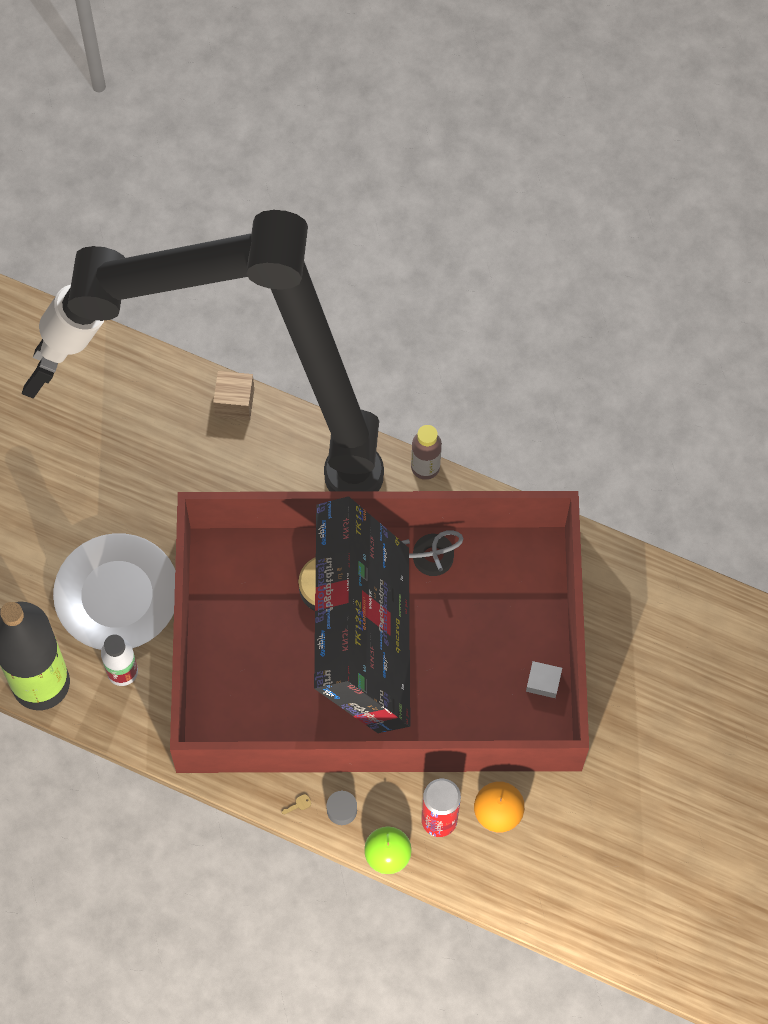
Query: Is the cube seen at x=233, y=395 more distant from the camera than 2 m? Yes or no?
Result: yes
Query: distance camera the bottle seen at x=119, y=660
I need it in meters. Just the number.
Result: 3.36
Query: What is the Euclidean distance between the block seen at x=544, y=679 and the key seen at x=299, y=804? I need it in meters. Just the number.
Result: 0.41
